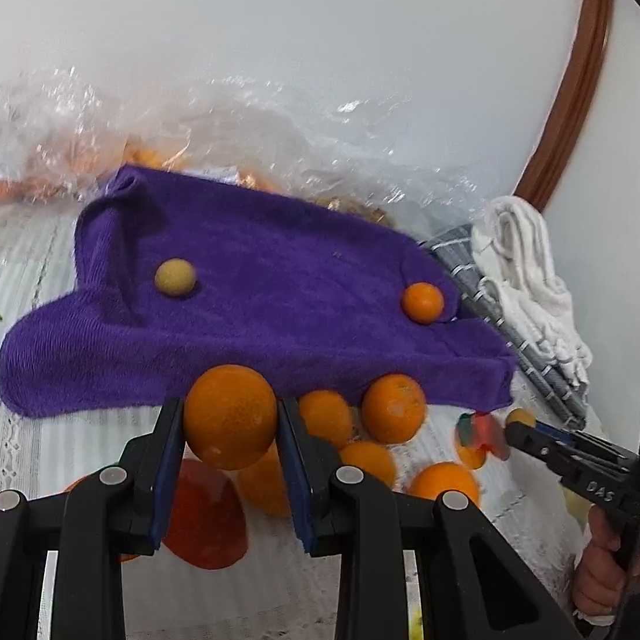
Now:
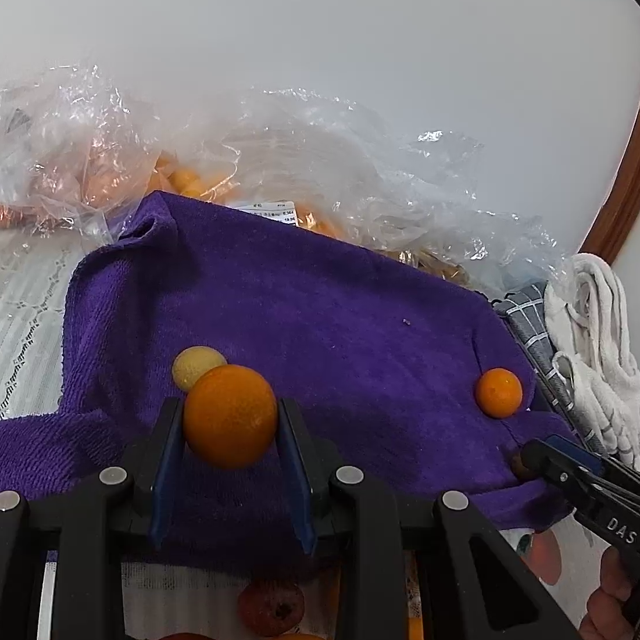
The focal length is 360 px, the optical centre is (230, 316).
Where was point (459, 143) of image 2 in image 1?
[375, 109]
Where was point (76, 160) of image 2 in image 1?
[63, 144]
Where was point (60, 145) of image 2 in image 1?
[49, 133]
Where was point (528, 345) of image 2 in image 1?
[454, 273]
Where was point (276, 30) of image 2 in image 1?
[217, 29]
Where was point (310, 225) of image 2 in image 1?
[249, 184]
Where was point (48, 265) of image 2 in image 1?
[48, 224]
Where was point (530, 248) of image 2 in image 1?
[447, 191]
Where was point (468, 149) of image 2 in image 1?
[384, 114]
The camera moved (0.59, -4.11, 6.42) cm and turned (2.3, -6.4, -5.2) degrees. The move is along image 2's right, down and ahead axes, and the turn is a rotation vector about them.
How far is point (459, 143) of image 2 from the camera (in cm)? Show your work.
Same point in image 1: (375, 109)
Lens distortion: too large to triangulate
Depth ≈ 25.6 cm
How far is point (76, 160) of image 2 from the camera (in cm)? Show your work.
Same point in image 1: (63, 144)
Lens distortion: too large to triangulate
Depth ≈ 21.2 cm
